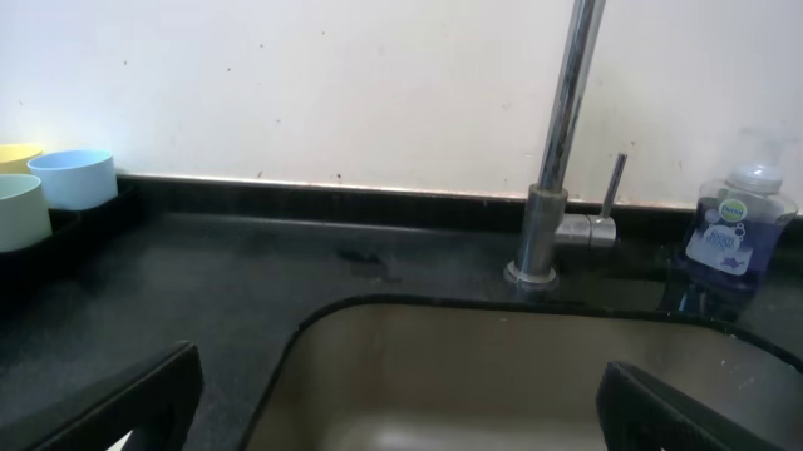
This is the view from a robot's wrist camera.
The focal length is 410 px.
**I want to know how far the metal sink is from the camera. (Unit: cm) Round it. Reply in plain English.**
It's about 43 centimetres away.

